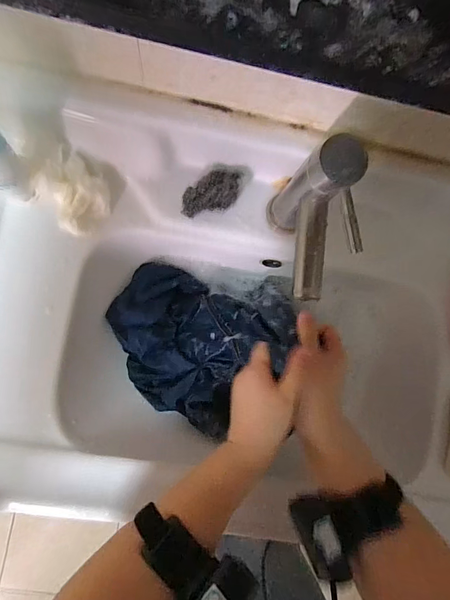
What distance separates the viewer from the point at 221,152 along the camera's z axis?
45.3cm

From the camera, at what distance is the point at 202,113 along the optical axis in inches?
16.03

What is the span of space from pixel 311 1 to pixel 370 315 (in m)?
0.460

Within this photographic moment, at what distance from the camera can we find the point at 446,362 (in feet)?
1.642

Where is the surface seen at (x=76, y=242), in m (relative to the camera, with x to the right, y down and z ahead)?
(-0.185, -0.071, 0.456)

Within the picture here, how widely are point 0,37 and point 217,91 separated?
8.32 inches

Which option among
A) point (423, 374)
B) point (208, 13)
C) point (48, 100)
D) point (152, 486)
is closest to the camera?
point (208, 13)

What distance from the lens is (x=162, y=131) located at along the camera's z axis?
0.425 metres

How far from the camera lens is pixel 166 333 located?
514mm

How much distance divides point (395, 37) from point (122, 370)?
46.5 centimetres

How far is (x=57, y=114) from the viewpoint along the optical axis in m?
0.407

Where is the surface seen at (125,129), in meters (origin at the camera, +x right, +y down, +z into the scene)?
(-0.115, -0.197, 0.424)

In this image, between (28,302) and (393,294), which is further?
(393,294)

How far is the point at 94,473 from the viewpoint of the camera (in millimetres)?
440

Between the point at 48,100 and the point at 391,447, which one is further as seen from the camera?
the point at 391,447

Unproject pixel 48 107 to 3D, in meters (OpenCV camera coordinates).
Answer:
(-0.194, -0.211, 0.402)

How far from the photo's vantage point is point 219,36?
0.172m

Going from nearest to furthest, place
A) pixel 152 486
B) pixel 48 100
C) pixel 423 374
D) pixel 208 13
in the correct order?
pixel 208 13
pixel 48 100
pixel 152 486
pixel 423 374

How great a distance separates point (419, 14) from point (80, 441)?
50.1 cm

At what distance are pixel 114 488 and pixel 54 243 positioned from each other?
12.03 inches

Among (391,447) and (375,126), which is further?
(391,447)

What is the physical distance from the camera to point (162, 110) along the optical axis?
0.407 metres

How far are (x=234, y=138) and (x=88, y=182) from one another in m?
0.183
